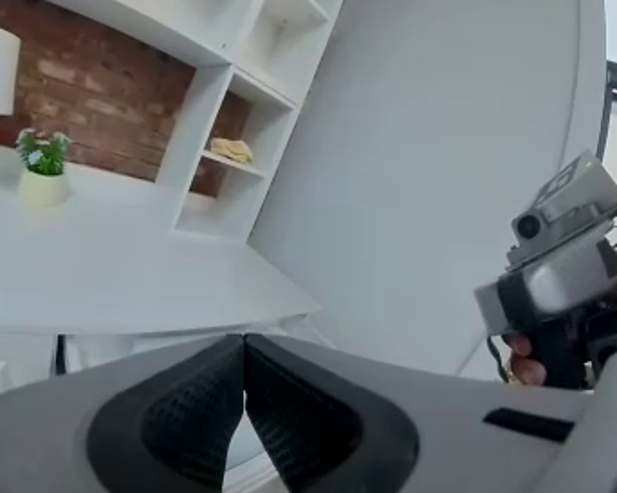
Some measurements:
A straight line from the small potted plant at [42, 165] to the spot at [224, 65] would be 53.6 cm long.
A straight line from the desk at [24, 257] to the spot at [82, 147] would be 52.3 cm long.
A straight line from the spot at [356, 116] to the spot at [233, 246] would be 71.4 cm long.
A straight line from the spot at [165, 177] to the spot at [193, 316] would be 52.0 cm long.
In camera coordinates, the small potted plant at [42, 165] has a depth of 40.0 cm.
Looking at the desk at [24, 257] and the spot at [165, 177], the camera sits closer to the desk at [24, 257].
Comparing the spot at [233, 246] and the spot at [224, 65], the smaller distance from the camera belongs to the spot at [224, 65].
